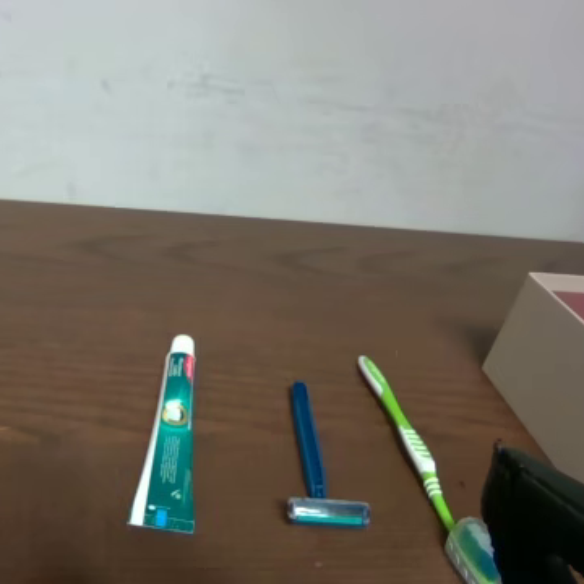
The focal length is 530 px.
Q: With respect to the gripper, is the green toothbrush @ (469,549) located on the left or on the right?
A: right
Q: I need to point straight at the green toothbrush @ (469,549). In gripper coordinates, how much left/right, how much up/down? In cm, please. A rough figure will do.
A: right 12 centimeters, down 16 centimeters
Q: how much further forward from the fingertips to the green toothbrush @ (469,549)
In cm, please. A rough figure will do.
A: about 11 centimeters
